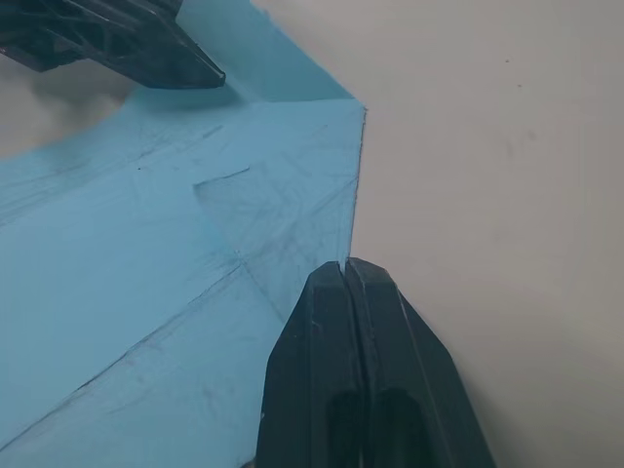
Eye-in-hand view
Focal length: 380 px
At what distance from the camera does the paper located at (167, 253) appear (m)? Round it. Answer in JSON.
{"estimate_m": 0.11}
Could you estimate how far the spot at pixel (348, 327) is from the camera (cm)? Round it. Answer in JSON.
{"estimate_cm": 7}
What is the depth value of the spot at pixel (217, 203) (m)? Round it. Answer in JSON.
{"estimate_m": 0.12}
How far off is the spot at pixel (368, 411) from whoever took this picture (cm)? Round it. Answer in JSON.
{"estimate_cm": 6}
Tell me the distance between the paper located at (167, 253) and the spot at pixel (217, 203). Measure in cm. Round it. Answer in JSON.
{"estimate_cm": 2}
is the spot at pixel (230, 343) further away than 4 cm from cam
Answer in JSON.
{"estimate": true}
